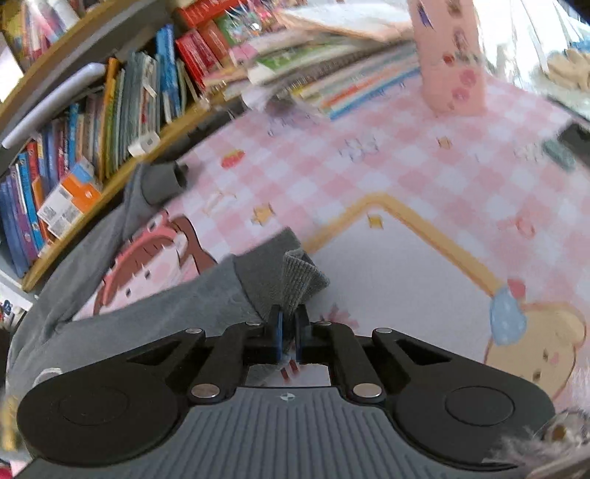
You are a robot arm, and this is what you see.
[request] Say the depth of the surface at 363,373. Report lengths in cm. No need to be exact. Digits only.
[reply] 6
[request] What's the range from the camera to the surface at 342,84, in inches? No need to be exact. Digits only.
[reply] 12
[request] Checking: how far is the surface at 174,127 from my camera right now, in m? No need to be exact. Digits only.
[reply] 0.46
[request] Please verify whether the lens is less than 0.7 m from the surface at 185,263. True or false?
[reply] true
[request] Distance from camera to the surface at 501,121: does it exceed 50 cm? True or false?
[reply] false
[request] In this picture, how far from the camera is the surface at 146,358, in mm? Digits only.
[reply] 70
